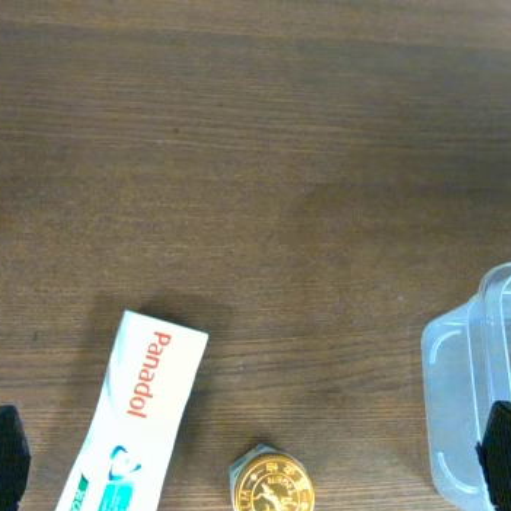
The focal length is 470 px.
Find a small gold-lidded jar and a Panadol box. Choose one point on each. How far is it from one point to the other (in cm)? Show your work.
Small gold-lidded jar: pixel (270, 488), depth ≈ 22.9 cm
Panadol box: pixel (137, 420), depth ≈ 25.0 cm
Offset across the image ≈ 7.4 cm
Depth offset = 25.0 - 22.9 = 2.1 cm
Straight-line distance = √(offset across the image² + depth offset²) = √(7.4² + 2.1²) = 7.7 cm
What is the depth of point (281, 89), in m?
0.36
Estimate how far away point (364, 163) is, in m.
0.35
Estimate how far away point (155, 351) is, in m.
0.26
